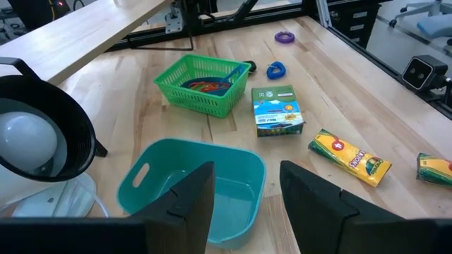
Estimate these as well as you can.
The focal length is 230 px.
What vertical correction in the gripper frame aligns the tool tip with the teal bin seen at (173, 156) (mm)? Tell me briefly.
Move the gripper 84 mm down.
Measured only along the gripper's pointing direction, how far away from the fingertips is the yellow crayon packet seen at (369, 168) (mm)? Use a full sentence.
The yellow crayon packet seen at (369, 168) lies ahead of the gripper tips, along the gripper axis, by 150 mm.
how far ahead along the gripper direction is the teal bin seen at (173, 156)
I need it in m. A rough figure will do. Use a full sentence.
Projected onto the approach axis, the distance from the fingertips to the teal bin seen at (173, 156) comes to 0.18 m.
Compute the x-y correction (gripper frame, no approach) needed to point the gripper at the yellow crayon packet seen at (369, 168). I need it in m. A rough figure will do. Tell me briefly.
Shift 0.16 m to the right and 0.09 m down.
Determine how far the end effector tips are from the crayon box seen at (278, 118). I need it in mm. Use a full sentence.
The separation between the fingertips and the crayon box seen at (278, 118) measures 251 mm.
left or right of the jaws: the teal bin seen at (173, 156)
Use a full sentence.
To bring the tool in line with the teal bin seen at (173, 156), nudge it left.
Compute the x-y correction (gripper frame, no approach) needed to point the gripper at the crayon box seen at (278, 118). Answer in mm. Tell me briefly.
Move 66 mm to the right and 49 mm down.
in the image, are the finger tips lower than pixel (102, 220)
No.
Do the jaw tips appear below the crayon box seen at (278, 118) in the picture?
Yes.
